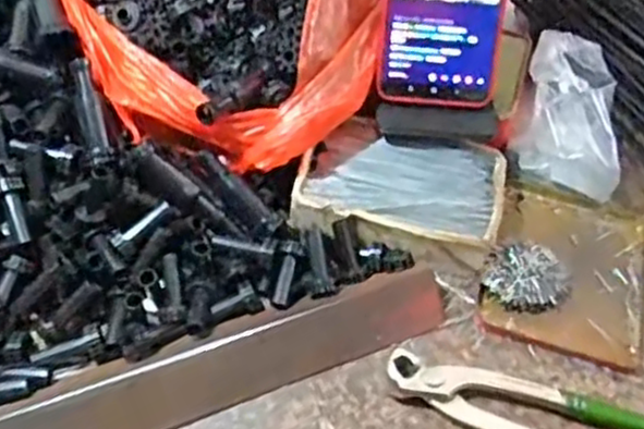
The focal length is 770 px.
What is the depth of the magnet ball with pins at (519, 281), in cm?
47.5
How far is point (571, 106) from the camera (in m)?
0.51
